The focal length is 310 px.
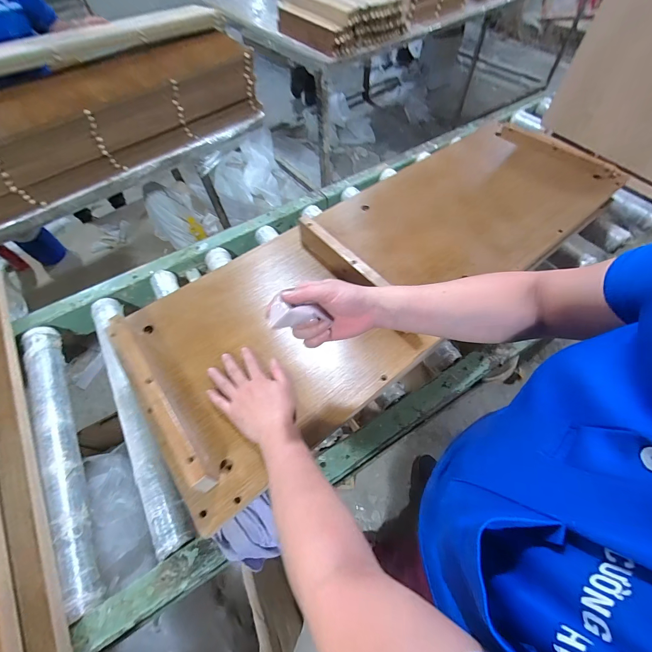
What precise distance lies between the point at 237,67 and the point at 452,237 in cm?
95.2

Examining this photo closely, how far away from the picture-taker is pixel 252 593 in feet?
2.349

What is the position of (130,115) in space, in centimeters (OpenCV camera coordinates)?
(-59.1, -63.9, 92.8)

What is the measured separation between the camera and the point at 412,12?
133.3 cm

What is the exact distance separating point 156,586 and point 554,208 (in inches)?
41.82

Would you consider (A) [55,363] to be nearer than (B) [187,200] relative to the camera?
Yes

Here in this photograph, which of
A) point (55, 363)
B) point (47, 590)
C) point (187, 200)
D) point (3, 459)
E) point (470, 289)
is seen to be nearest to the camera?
point (470, 289)

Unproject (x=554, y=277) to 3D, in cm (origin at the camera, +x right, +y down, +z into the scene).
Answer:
(26.3, -5.7, 35.8)

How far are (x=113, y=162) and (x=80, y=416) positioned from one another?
39.07 inches

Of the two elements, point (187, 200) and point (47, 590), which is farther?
point (187, 200)

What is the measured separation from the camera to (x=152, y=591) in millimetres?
483

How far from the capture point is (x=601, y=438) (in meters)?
0.182

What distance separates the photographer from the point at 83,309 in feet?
2.471

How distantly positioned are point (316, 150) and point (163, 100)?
1482 millimetres

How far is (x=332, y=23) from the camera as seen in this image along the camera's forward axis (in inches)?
45.53

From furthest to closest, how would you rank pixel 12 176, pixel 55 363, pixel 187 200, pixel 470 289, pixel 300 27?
pixel 187 200 → pixel 300 27 → pixel 12 176 → pixel 55 363 → pixel 470 289

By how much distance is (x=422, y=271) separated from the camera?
0.630m

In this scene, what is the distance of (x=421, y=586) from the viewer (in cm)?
50.9

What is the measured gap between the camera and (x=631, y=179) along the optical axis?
2.666 feet

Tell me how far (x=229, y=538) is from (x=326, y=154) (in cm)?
174.5

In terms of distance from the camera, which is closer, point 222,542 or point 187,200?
point 222,542

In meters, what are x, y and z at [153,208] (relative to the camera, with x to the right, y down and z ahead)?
(-0.770, -0.527, 1.376)

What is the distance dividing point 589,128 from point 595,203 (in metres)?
0.275
